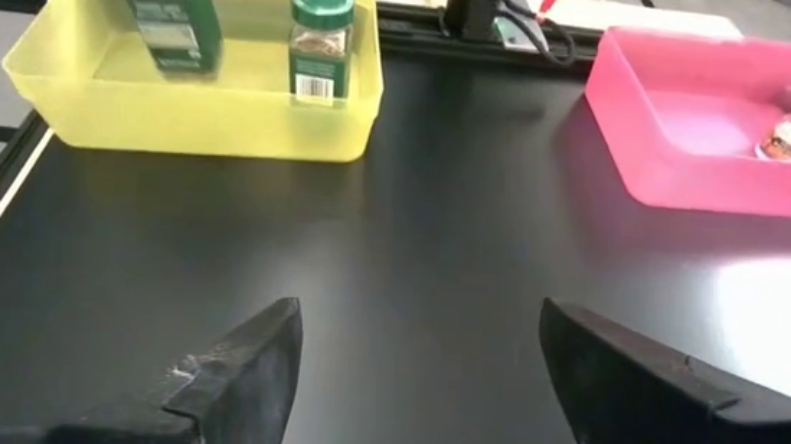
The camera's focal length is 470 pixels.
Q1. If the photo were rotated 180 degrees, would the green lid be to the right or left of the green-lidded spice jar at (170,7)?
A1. left

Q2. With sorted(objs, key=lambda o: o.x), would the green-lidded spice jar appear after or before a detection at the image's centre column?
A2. before

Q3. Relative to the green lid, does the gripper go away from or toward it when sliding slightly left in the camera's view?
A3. toward

